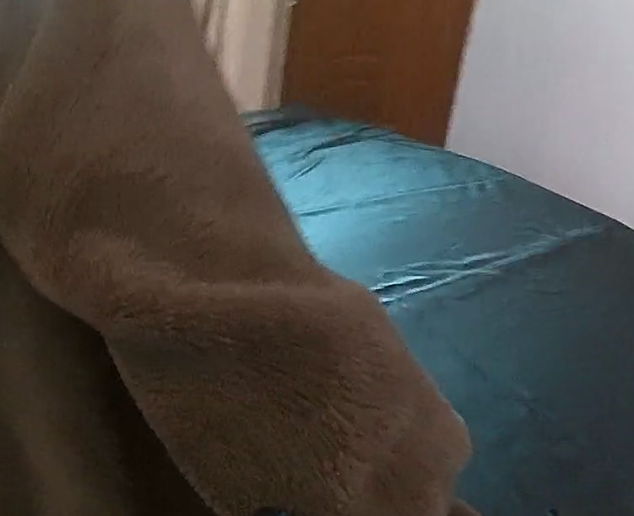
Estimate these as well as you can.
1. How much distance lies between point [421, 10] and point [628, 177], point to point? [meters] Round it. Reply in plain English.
Going straight from point [421, 10] to point [628, 177] covers 1.0 metres.
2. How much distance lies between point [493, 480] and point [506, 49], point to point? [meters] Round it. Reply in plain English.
Going straight from point [493, 480] to point [506, 49] covers 1.9 metres.
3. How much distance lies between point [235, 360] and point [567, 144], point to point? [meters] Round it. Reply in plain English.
Going straight from point [235, 360] to point [567, 144] covers 1.8 metres.
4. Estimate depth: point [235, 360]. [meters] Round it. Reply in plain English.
The distance between the lens and point [235, 360] is 0.1 metres.
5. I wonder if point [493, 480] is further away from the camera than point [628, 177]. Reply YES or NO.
NO
